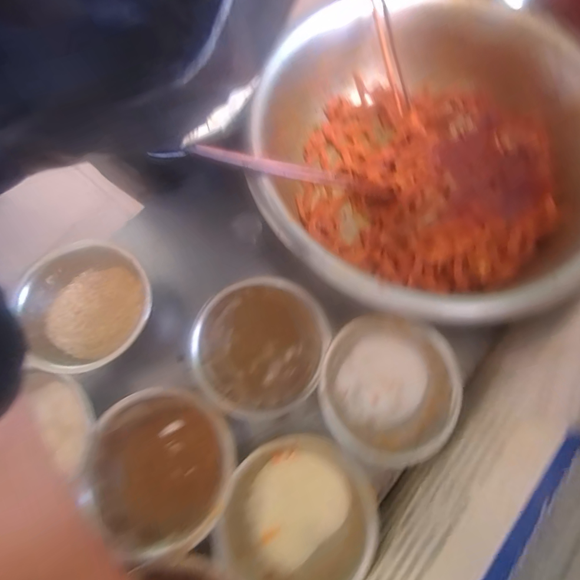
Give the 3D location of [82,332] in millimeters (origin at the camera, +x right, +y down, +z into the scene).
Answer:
(-316, 64, 573)

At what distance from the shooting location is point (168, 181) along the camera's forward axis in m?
0.682

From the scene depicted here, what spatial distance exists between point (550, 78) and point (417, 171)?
26.5 centimetres

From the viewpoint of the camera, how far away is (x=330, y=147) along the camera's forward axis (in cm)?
67.5

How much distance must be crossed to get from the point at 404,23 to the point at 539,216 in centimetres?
41.9

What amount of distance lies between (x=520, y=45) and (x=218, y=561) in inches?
34.34

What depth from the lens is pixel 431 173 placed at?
0.579 metres

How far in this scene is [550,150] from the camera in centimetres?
56.9

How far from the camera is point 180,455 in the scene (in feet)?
1.733

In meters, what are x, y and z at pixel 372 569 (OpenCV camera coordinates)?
(0.093, 0.310, 0.409)

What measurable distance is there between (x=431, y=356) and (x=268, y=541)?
1.082 ft

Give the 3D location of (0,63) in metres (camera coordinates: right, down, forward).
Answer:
(-0.132, -0.104, 0.169)

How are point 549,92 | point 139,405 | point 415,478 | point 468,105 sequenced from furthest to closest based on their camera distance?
point 468,105, point 549,92, point 139,405, point 415,478

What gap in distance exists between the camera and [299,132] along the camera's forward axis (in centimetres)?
67.4

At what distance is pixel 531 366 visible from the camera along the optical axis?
0.442 m

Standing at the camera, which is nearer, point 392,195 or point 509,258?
point 509,258

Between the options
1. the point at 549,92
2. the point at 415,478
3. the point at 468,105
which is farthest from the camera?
the point at 468,105

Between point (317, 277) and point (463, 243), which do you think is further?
point (317, 277)

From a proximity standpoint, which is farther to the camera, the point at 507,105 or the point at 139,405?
the point at 507,105

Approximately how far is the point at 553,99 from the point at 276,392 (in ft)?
2.145

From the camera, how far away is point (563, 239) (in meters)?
0.535

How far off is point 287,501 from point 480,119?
69.9cm

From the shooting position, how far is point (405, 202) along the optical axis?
58.5 cm
